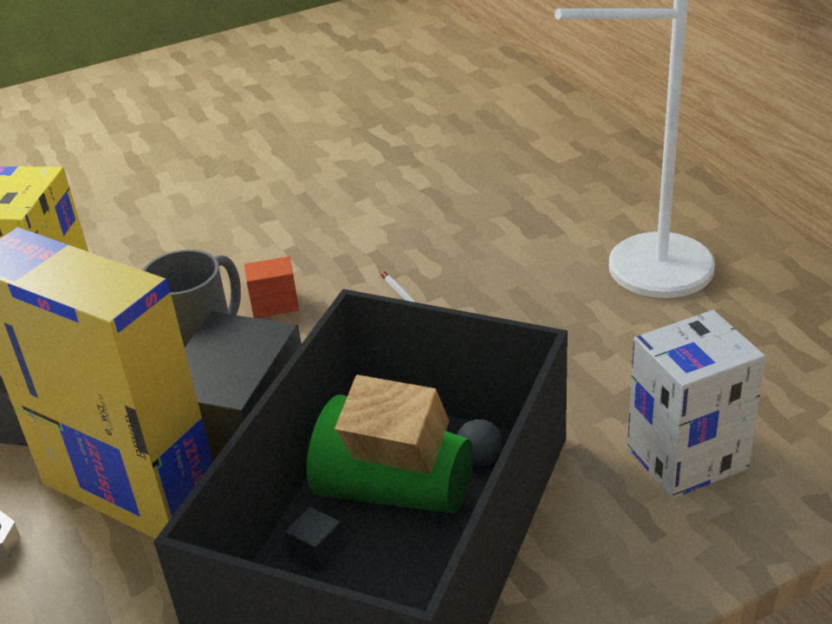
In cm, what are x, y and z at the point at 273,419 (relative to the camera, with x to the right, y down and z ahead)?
(-11.1, 8.3, 87.2)

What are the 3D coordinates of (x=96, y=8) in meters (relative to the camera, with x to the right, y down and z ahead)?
(-0.467, -0.444, 1.639)

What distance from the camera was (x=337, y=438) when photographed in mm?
878

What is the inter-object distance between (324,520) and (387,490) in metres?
0.054

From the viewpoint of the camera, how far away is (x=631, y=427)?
93.8 centimetres

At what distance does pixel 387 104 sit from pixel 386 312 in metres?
0.619

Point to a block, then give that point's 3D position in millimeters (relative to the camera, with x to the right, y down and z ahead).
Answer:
(393, 424), at (-17, 83, 825)

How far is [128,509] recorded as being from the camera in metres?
0.908

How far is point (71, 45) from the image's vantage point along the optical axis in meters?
1.650

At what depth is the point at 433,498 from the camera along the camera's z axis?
33.94 inches

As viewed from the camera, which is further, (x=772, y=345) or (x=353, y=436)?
(x=772, y=345)

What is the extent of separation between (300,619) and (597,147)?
2.659 ft

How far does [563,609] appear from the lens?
0.828 meters

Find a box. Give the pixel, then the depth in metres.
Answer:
(693,402), 0.850 metres

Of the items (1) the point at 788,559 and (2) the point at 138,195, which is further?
(2) the point at 138,195

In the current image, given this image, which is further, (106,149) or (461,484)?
(106,149)

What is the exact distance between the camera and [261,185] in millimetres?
1359

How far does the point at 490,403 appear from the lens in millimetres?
972

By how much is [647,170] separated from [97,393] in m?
0.745
